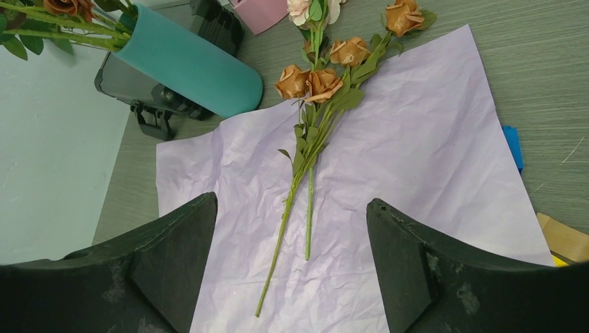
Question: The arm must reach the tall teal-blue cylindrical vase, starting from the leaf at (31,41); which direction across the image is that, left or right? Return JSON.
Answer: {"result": "right"}

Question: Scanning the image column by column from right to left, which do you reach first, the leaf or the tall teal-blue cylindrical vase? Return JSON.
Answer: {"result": "the tall teal-blue cylindrical vase"}

